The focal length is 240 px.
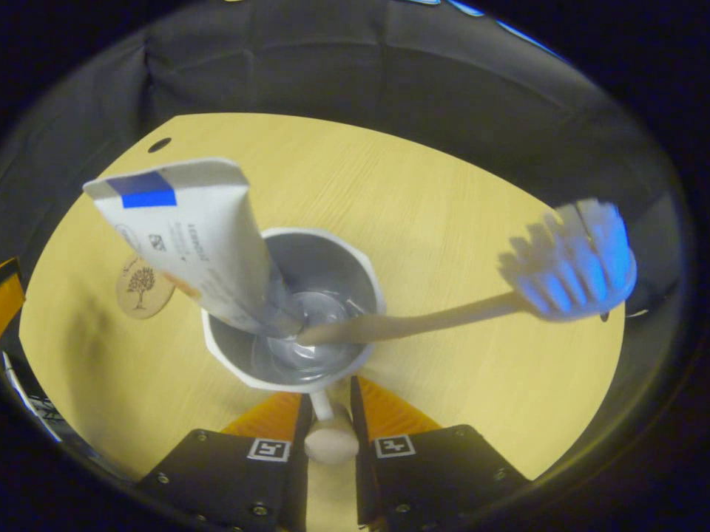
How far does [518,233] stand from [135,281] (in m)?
0.48

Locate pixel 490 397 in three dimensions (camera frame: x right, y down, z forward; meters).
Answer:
(0.136, 0.140, 0.167)

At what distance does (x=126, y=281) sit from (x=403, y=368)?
31.4cm

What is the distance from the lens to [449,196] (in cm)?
27.8

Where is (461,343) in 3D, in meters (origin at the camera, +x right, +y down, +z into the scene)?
(0.100, 0.079, 0.192)

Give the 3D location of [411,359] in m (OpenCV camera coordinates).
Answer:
(0.050, 0.089, 0.183)

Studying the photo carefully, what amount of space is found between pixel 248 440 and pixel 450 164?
0.41 m

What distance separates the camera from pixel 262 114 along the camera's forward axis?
1.142ft

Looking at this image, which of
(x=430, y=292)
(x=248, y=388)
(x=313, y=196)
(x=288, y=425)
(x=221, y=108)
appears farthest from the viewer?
(x=221, y=108)

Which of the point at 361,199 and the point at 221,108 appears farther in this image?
the point at 221,108

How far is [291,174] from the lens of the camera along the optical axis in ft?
0.87

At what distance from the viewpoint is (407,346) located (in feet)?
0.62

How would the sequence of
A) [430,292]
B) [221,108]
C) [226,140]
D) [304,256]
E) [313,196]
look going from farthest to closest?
[221,108] > [226,140] > [313,196] > [430,292] > [304,256]

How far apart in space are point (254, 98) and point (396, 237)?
0.52 m

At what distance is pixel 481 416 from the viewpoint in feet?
0.52

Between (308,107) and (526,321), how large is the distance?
55.8 cm

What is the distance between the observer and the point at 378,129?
39.3cm

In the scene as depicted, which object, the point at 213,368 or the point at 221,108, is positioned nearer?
the point at 213,368

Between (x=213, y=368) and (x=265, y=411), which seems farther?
(x=213, y=368)

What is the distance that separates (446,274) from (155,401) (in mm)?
330

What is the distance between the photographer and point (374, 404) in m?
0.10

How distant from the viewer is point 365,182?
0.888 ft

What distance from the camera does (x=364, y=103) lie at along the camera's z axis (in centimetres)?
34.9
